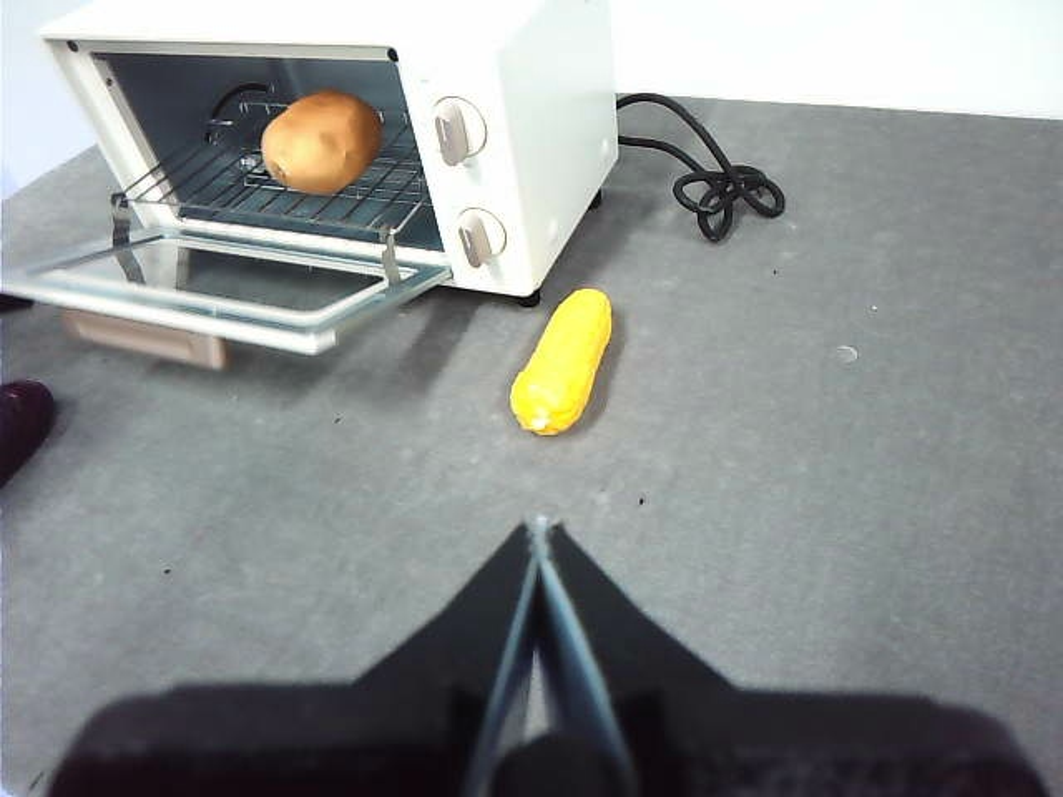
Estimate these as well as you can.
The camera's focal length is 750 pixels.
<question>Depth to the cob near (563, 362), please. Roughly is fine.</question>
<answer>About 46 cm</answer>
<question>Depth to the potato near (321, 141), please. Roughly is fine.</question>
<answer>About 50 cm</answer>
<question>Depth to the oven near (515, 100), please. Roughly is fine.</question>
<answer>About 45 cm</answer>
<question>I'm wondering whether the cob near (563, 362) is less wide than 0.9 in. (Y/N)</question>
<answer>N</answer>
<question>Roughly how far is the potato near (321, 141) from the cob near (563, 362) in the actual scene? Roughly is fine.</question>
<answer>About 22 cm</answer>
